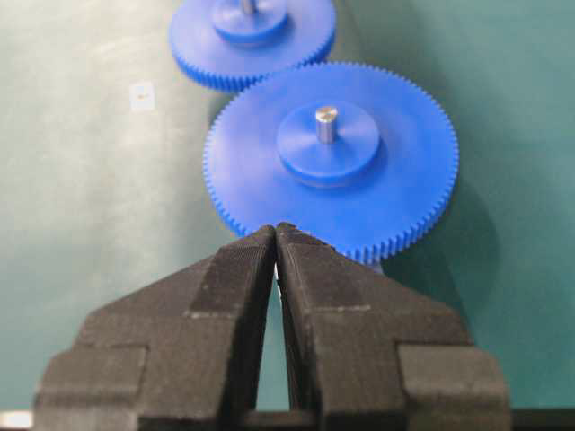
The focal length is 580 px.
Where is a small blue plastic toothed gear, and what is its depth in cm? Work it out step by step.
Pixel: (368, 186)
Edges: (210, 130), (453, 184)
Apparent size = √((453 - 210)² + (184 - 130)²) = 249 px
True size ≈ 15.0 cm
Depth = focal length × true size / apparent size = 580 × 15.0 / 249 = 34.9 cm
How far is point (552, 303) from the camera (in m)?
0.337
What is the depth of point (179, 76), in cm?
47.8
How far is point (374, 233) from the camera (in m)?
0.316
